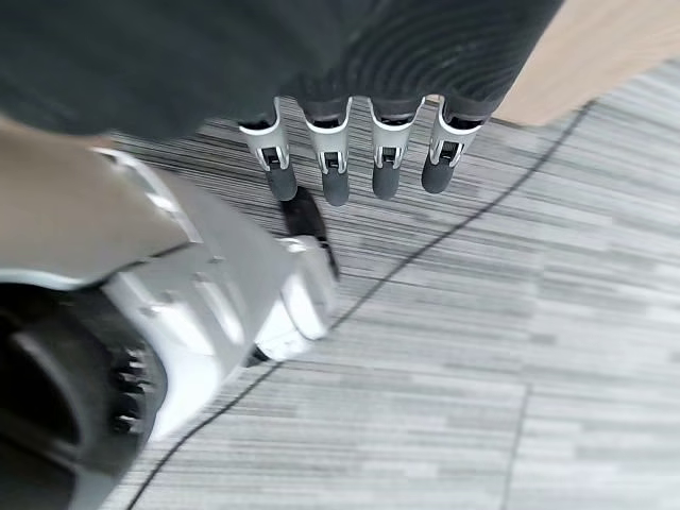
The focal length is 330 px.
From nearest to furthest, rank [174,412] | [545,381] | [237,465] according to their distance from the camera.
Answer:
1. [174,412]
2. [237,465]
3. [545,381]

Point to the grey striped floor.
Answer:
[511, 319]

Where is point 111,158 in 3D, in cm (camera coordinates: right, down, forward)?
(-10.2, -5.3, 16.2)

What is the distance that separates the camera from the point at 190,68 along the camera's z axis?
5.1cm

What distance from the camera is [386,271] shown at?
0.633 meters

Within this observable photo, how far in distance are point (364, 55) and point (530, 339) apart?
78.5 centimetres

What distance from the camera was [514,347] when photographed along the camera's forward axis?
2.278ft

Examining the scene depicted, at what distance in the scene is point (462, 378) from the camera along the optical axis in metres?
0.687

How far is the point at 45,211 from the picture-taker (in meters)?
0.124

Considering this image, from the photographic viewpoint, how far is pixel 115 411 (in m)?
0.126

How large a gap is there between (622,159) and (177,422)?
88.9 centimetres

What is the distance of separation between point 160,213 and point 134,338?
6.5cm

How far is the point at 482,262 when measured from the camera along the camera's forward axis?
2.156 feet

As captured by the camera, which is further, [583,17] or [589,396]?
[589,396]

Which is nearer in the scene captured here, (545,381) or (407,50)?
(407,50)

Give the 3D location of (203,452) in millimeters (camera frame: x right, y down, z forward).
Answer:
(-223, 339, 622)

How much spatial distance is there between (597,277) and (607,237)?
85mm

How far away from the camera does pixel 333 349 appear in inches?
25.05
